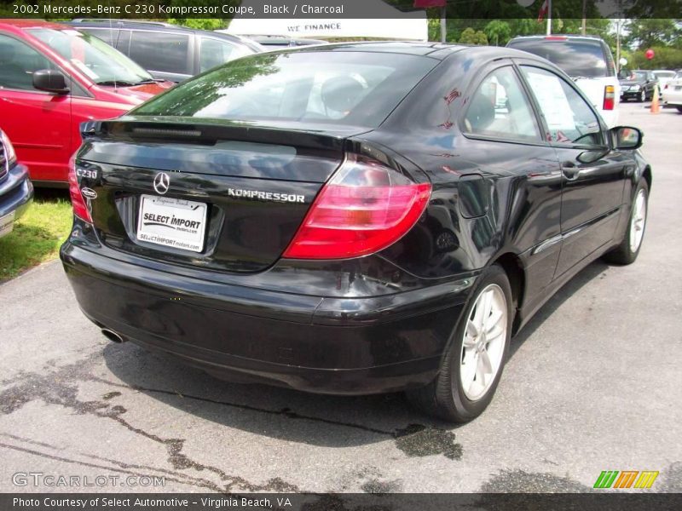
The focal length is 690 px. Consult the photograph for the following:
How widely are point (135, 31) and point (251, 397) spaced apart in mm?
7370

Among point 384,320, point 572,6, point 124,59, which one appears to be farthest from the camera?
point 572,6

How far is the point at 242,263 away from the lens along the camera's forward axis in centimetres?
253

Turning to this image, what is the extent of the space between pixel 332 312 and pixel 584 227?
2221 millimetres

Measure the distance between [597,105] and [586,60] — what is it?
0.82m

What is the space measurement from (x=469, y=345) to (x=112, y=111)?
4.71 metres

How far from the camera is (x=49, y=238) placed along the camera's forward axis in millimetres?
5715

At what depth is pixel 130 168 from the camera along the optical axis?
9.05 ft

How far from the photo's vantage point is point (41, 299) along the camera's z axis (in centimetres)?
451

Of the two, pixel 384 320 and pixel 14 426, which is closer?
pixel 384 320

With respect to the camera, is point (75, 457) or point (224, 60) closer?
point (75, 457)

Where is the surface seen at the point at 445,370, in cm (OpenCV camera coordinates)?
(41, 45, 274)

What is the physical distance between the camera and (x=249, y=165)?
8.16 feet

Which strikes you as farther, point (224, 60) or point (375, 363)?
point (224, 60)

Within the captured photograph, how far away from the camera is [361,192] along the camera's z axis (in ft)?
7.82

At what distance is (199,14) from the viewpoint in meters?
26.4

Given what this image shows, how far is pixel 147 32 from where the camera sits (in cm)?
909

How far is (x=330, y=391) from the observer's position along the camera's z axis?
2.55m

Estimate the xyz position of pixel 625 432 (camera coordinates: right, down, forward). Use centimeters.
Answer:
(120, 74, 291)

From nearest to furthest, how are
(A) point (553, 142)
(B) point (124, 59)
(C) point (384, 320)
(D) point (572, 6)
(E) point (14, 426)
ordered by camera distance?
(C) point (384, 320) → (E) point (14, 426) → (A) point (553, 142) → (B) point (124, 59) → (D) point (572, 6)

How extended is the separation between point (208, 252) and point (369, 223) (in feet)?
2.10

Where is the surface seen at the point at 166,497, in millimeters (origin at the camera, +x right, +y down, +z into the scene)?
(-621, 864, 2463)

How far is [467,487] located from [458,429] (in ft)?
1.41
